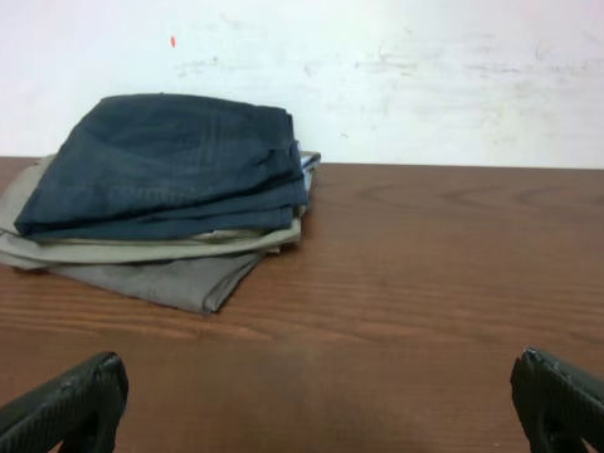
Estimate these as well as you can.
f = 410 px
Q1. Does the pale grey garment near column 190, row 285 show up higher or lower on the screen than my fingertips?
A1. higher

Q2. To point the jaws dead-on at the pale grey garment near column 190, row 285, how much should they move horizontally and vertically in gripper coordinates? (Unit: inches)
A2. left: 4.2 in, then down: 4.7 in

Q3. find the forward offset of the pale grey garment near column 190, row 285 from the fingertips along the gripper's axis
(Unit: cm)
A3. 21.2 cm

